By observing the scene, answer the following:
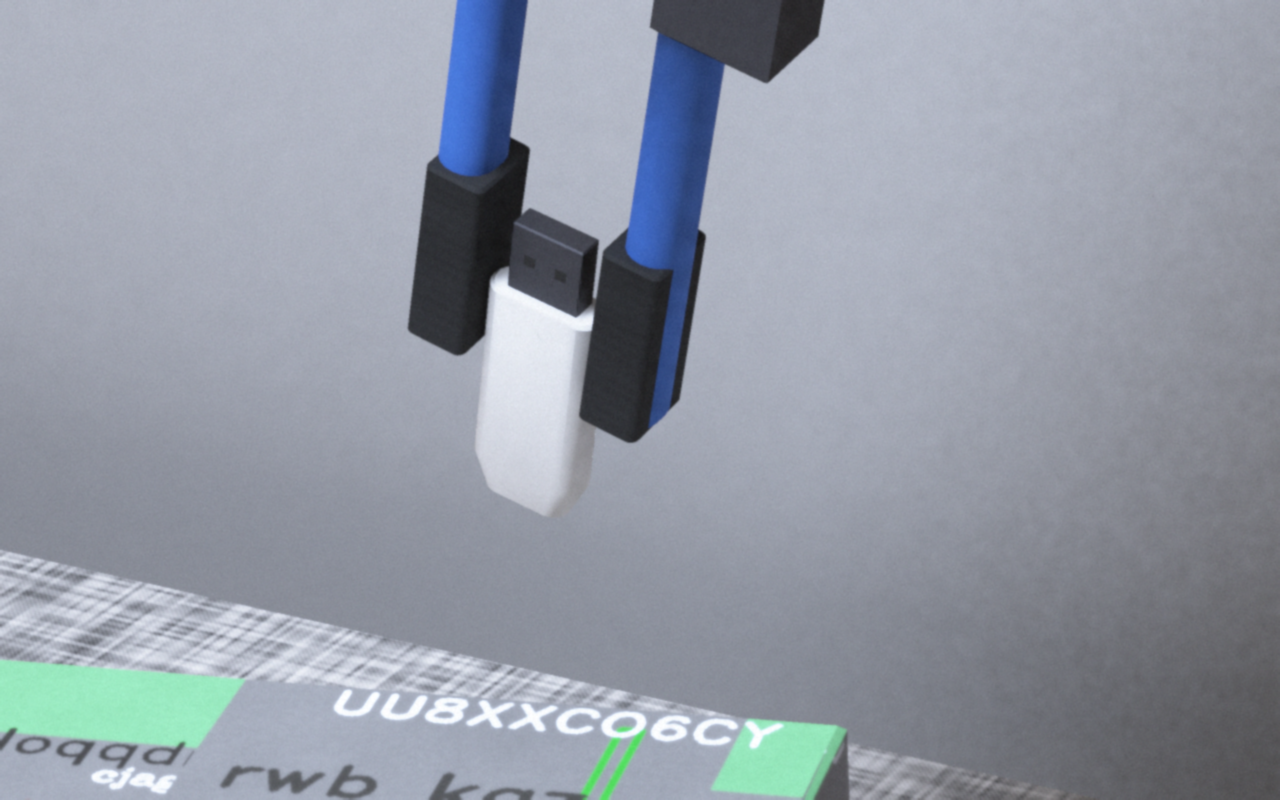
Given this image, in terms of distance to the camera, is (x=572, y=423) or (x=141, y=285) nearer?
(x=572, y=423)

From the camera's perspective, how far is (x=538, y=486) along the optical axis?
826 mm

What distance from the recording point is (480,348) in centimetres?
111.2

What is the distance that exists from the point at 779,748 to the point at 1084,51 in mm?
453

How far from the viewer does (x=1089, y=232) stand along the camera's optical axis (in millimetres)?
1028

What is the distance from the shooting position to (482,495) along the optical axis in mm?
1126

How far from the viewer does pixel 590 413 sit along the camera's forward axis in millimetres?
807

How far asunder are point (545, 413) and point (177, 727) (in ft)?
0.768

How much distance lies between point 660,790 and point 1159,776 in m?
0.506

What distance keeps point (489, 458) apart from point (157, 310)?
334 mm

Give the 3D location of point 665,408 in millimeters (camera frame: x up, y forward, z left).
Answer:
(-1, 810, -4)

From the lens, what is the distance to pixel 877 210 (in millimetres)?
1051

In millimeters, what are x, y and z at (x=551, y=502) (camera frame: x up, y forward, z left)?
(-15, 827, 13)

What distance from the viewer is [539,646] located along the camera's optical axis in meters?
1.133

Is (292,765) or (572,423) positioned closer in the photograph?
(292,765)

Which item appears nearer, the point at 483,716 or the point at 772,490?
the point at 483,716

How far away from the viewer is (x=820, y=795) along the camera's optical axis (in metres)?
0.572

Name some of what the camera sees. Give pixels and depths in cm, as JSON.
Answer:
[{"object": "USB stick", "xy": [538, 368], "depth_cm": 81.3}]
